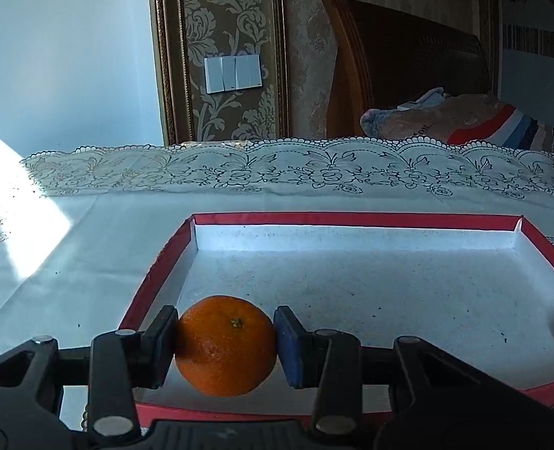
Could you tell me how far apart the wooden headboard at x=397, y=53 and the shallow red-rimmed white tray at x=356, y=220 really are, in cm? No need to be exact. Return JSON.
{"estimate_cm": 127}
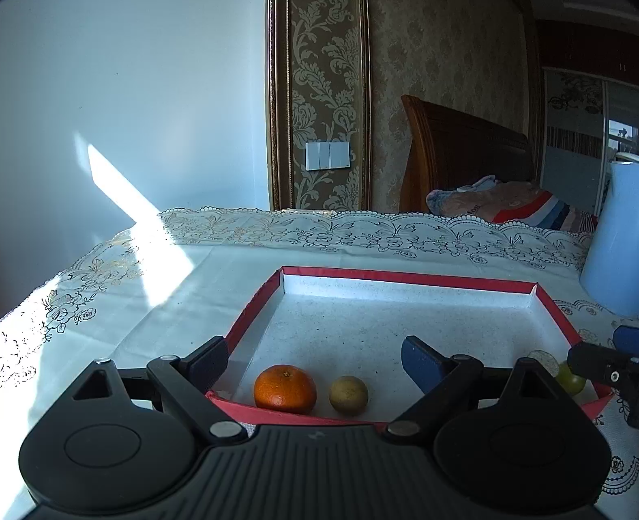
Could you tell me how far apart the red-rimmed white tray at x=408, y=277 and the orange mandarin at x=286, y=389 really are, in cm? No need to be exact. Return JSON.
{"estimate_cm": 20}
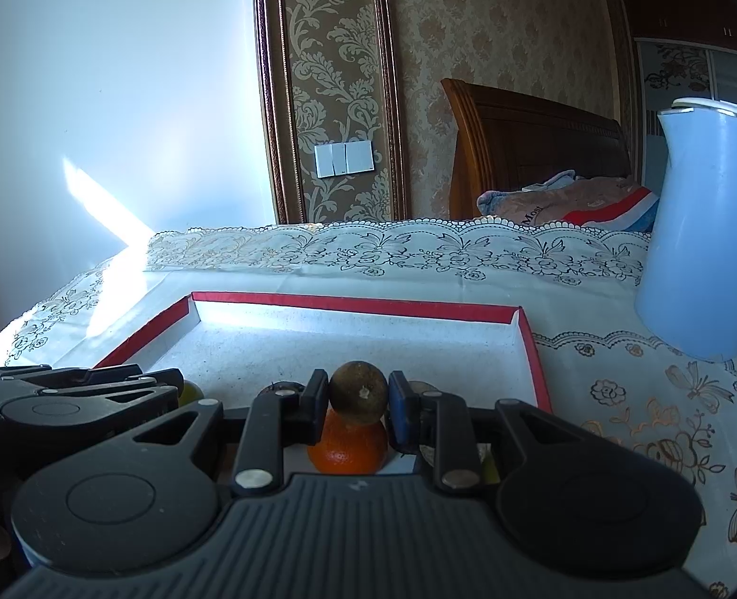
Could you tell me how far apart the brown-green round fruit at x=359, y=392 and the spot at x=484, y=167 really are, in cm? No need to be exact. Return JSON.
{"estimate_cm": 114}
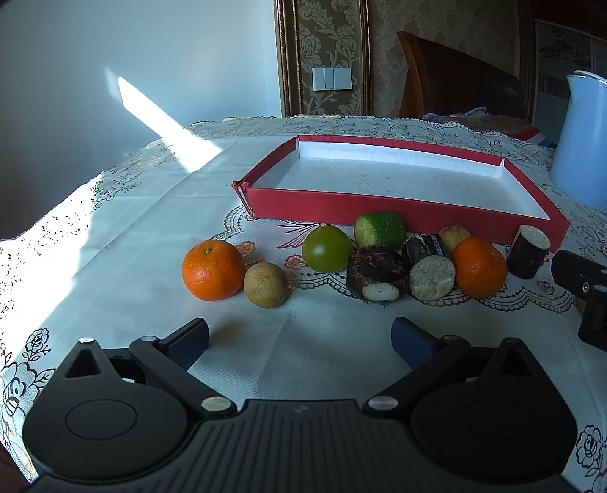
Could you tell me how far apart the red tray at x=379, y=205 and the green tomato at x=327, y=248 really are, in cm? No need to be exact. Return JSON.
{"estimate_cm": 6}
